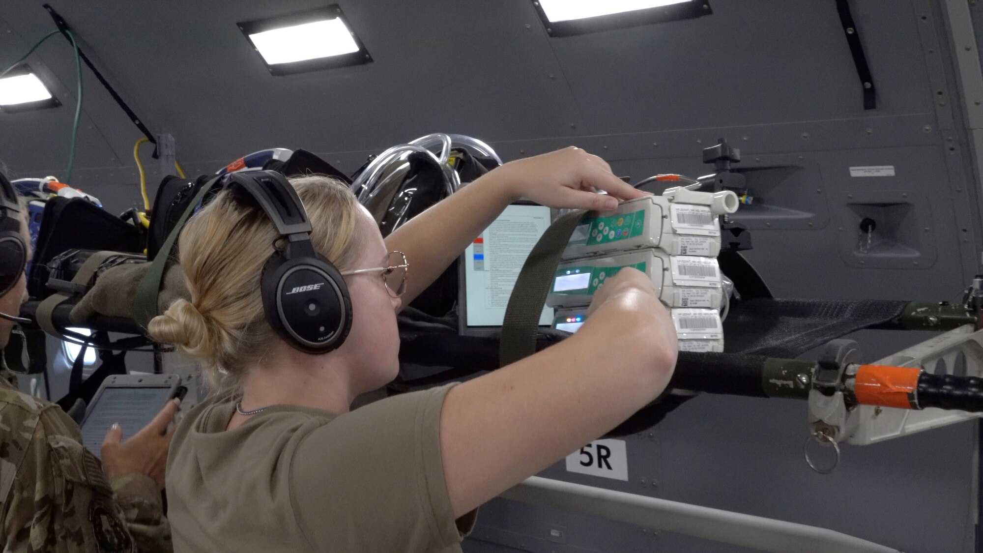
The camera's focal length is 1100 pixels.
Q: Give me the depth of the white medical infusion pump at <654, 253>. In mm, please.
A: approximately 1391 mm
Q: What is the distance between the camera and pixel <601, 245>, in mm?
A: approximately 1458 mm
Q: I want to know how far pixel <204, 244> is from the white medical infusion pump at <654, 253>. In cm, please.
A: approximately 55.2 cm
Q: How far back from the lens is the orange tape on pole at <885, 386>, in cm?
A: approximately 122.7 cm
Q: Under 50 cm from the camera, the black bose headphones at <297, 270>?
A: no
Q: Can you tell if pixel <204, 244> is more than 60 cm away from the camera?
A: yes
